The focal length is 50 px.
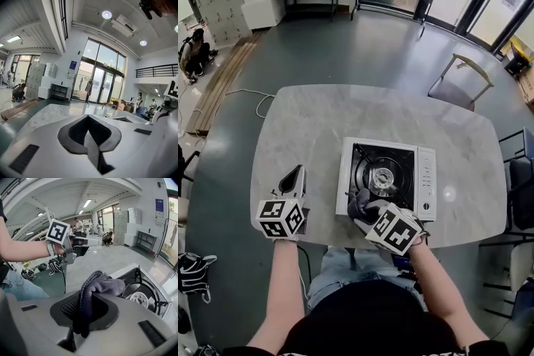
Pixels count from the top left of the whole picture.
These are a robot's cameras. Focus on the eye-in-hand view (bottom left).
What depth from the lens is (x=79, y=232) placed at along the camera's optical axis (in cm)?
131.1

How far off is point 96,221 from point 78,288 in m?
6.254

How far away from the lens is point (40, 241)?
0.148 m

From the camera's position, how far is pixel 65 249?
166 mm

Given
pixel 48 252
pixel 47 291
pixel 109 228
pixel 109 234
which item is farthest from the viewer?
pixel 109 228

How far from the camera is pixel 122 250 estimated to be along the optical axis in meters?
0.457

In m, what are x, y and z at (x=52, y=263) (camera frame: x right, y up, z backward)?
(-0.955, 0.091, -1.183)

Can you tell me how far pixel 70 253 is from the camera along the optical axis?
191 millimetres

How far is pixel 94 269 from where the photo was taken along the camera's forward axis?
1.106 feet

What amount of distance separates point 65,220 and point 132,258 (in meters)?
6.914

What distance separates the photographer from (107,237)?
8.823 ft

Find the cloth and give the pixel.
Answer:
(101, 284)

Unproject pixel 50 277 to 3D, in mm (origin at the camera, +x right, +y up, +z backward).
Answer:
(-1143, -314, -1342)

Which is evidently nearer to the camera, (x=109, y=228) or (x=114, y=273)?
(x=114, y=273)

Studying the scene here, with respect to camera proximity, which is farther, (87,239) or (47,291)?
(47,291)

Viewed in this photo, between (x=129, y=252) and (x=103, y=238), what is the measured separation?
9.377ft

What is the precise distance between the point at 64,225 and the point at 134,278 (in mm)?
313

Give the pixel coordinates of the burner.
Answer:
[141, 297]

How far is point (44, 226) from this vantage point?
139.30 inches
